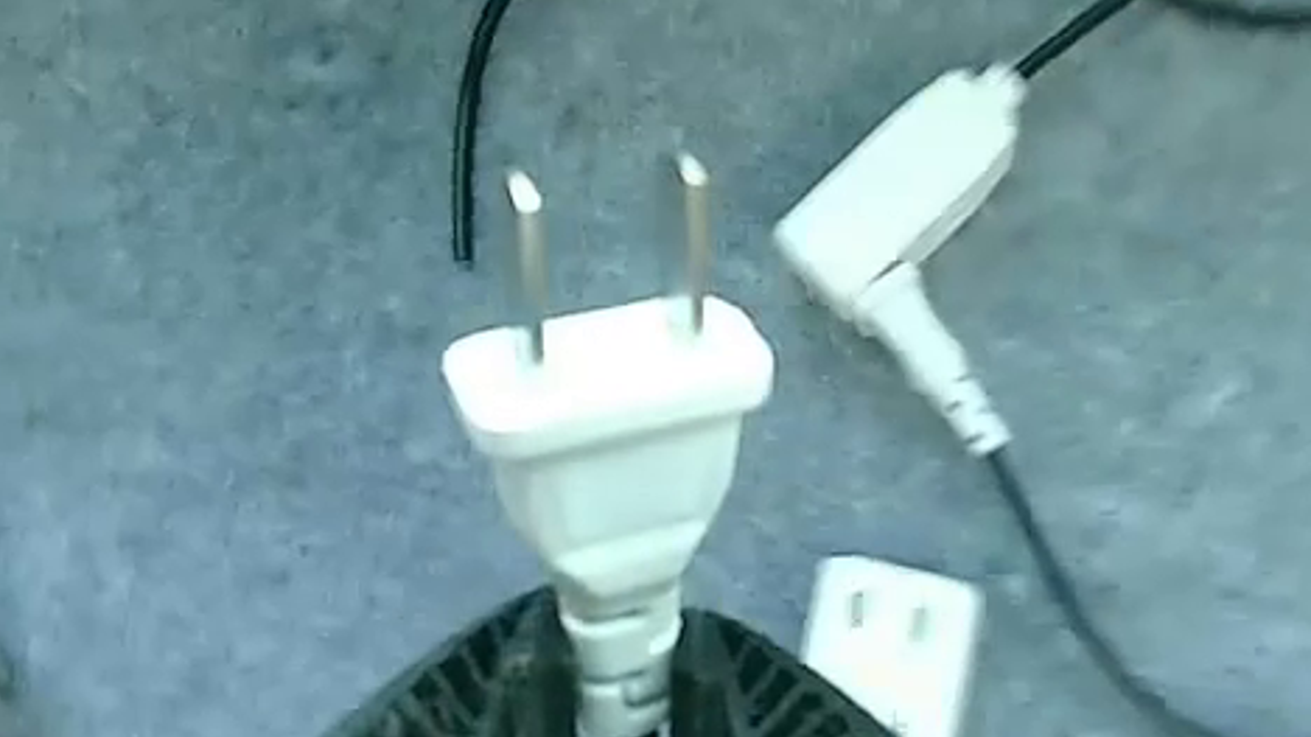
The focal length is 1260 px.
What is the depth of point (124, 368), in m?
0.31
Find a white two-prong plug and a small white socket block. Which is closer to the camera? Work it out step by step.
White two-prong plug: pixel (609, 410), depth ≈ 10.5 cm
Small white socket block: pixel (897, 657), depth ≈ 24.2 cm
Compare the depths: 10.5 < 24.2
Closer to the camera: white two-prong plug
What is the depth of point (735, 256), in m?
0.28
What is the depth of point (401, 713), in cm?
10.6
